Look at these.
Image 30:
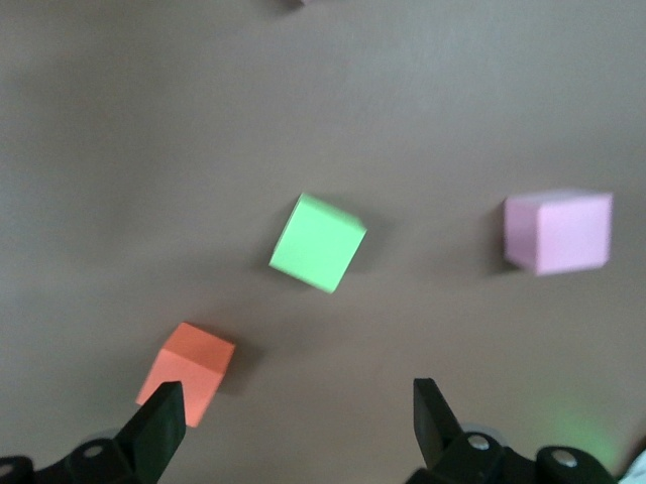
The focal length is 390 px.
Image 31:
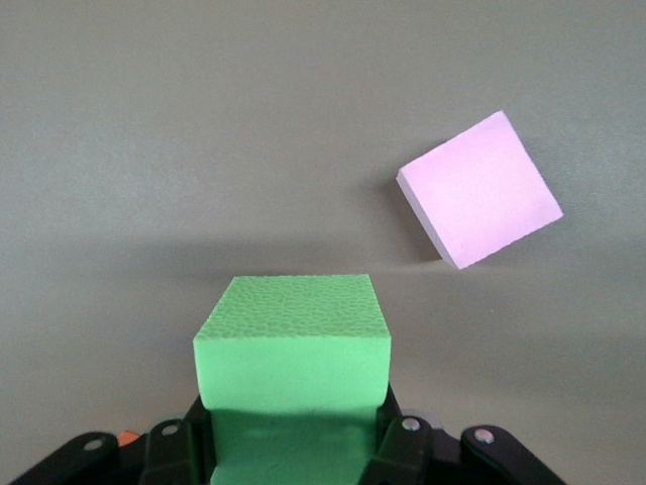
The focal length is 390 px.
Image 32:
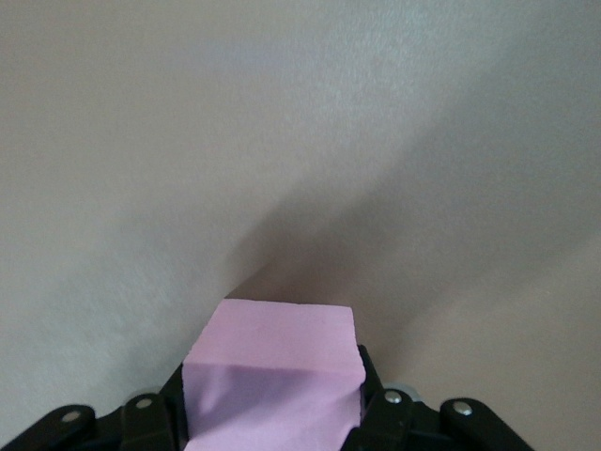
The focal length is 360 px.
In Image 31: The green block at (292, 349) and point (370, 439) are 3.9 centimeters apart.
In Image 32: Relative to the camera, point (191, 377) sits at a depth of 11.6 centimeters.
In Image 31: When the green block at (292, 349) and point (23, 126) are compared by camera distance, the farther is point (23, 126).
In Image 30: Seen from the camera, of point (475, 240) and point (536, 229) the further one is point (475, 240).
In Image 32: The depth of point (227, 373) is 11.7 centimeters.
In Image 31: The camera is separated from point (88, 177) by 28.8 centimeters.
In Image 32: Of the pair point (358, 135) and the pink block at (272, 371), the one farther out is point (358, 135).
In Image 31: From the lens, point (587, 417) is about 25.8 centimeters away.
